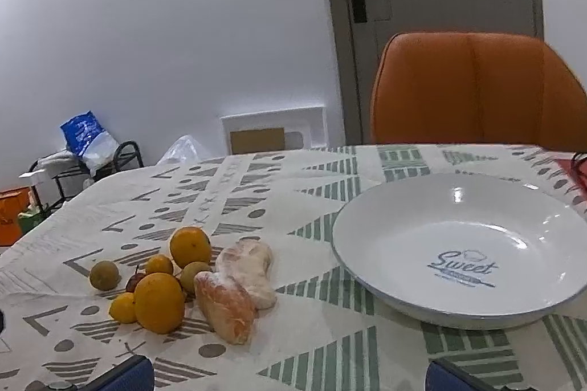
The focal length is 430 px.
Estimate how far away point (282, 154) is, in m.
0.612
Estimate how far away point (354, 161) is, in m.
0.535
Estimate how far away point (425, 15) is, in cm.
144.2
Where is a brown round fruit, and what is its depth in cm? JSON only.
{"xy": [105, 274], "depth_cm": 35.7}
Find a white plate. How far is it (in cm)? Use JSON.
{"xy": [453, 251], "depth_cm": 33.1}
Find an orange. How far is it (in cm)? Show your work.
Position in the image: (159, 294)
Endpoints: (158, 272), (160, 333)
Apparent span = sqrt((160 - 158)^2 + (333 - 272)^2) = 61 px
Actual span: about 4.4 cm
Depth = focal length * actual span / apparent span = 430 * 4.4 / 61 = 31.0 cm
